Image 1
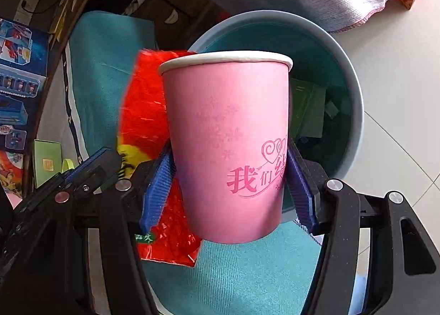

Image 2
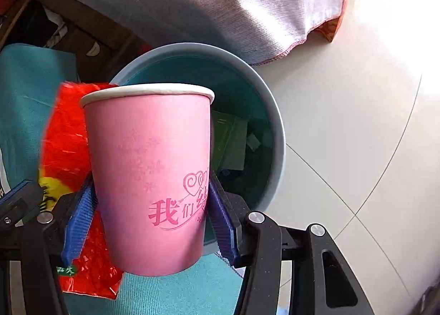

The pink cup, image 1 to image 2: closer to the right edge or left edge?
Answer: Left edge.
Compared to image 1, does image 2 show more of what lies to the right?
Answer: Yes.
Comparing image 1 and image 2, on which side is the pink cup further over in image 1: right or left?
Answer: Right.
